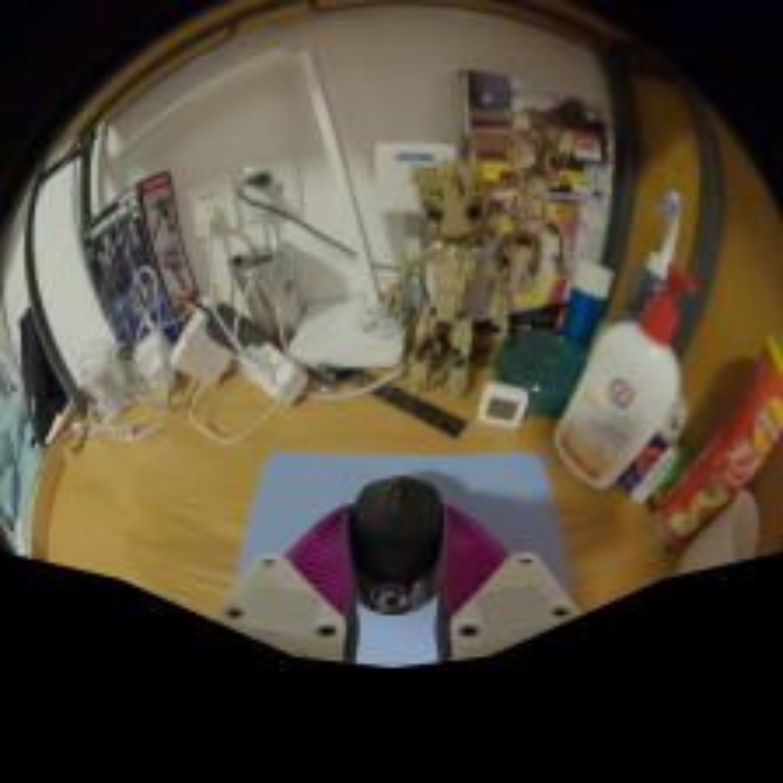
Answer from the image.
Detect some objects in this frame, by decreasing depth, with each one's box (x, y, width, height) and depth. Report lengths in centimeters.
1. white power strip: [238, 343, 70, 62], 31.6 cm
2. black ruler: [350, 371, 118, 66], 31.1 cm
3. green round container: [496, 329, 91, 87], 30.1 cm
4. small white digital thermometer: [479, 381, 49, 45], 28.1 cm
5. blue bottle with white cap: [563, 262, 49, 88], 28.0 cm
6. blue mouse pad: [234, 451, 336, 213], 23.6 cm
7. Groot figurine: [409, 157, 77, 238], 23.3 cm
8. white pump bottle: [552, 266, 144, 223], 16.0 cm

